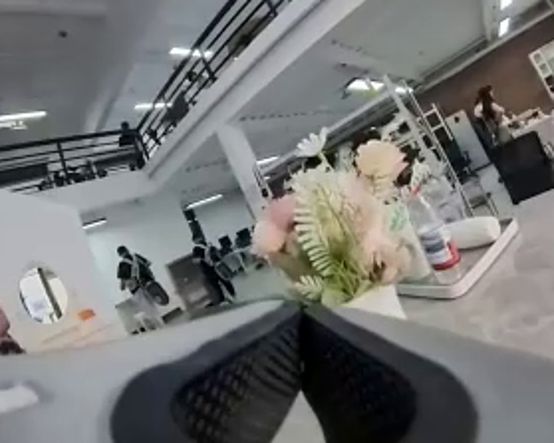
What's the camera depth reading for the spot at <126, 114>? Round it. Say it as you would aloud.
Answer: Twenty-five feet
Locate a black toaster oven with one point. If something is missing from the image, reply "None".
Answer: None
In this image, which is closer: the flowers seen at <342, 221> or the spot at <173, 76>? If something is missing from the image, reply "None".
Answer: The flowers seen at <342, 221>
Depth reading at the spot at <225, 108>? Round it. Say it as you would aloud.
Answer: Twelve feet
